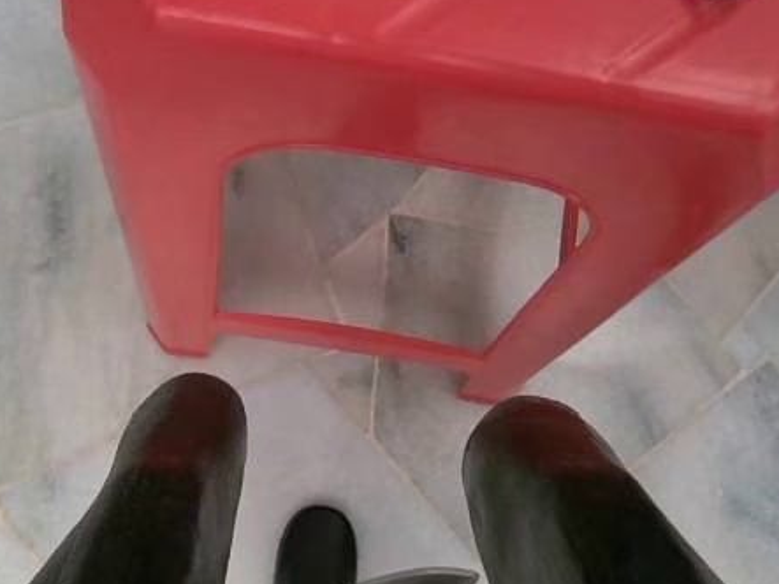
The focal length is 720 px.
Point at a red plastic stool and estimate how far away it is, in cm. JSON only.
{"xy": [662, 102], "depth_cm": 22.5}
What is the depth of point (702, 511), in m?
0.67
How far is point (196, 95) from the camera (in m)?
0.23
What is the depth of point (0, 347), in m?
0.65
